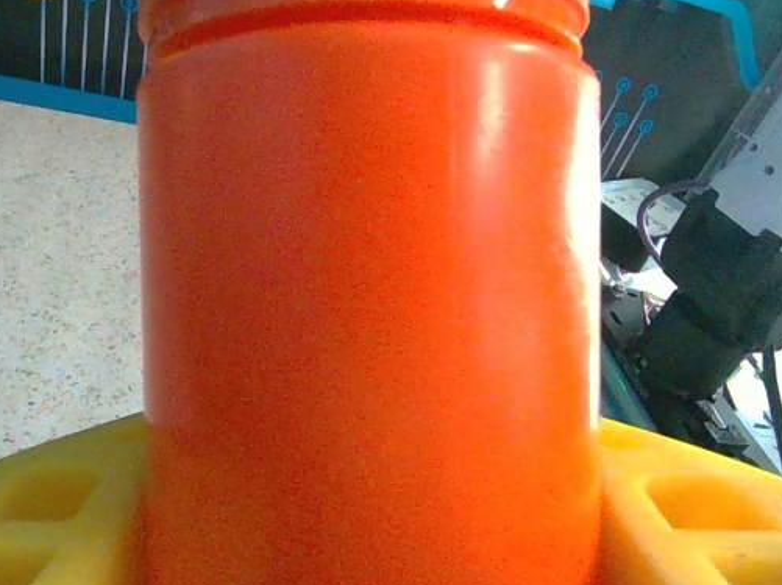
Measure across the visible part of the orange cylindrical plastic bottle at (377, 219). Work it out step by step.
Actual span ≈ 4.6 cm
Edge pixels: (142, 219), (597, 219)
Span in the image = 597 − 142 = 455 px
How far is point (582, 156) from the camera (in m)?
0.059
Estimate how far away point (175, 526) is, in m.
0.060
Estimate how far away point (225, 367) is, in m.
0.053
